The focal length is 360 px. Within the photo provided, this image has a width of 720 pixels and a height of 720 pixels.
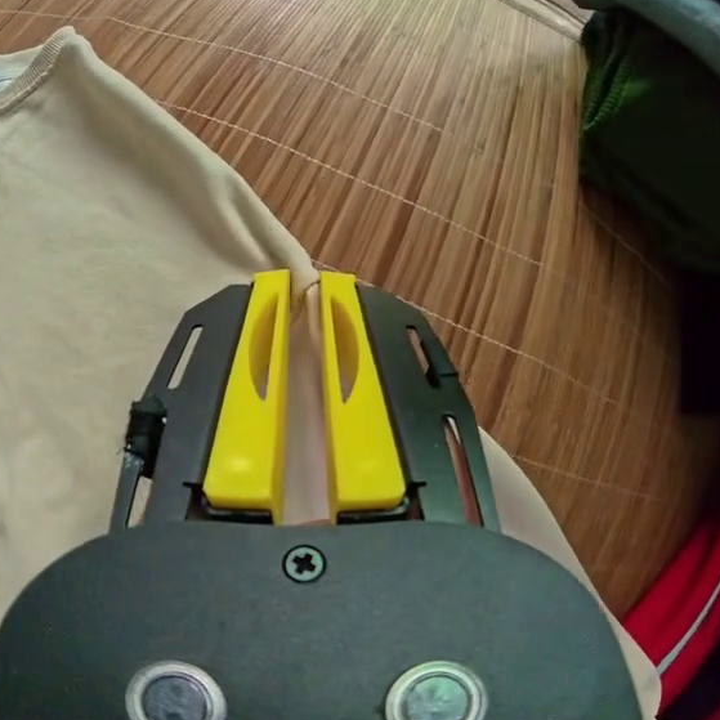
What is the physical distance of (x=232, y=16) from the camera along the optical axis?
0.488ft

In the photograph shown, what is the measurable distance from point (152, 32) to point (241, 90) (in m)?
0.090

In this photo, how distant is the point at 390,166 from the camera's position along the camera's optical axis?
0.551ft

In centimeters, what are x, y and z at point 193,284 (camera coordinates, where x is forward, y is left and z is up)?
(14.4, 7.3, 3.2)

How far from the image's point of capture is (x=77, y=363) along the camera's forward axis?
0.133m

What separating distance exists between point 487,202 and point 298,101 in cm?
11.8

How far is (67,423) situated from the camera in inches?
5.16

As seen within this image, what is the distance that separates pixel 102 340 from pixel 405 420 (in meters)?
0.139

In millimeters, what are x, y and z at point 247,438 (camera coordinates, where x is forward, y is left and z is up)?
(71, 22, -17)

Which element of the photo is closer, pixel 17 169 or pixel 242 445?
pixel 242 445

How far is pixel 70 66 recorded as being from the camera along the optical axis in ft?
0.386

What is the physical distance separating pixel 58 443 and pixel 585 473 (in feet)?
0.908

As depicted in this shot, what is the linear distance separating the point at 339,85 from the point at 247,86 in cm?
5.3

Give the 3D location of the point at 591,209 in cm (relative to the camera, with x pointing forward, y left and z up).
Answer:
(19.0, -15.1, 8.7)

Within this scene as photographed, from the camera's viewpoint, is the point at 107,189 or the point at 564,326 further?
the point at 564,326

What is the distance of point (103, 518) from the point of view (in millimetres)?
133

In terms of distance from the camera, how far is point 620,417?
0.195 metres

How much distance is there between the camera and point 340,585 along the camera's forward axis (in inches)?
1.95

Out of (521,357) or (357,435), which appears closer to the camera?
(357,435)

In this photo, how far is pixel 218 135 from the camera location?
15.0 cm

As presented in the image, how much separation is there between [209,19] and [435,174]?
7.11 inches
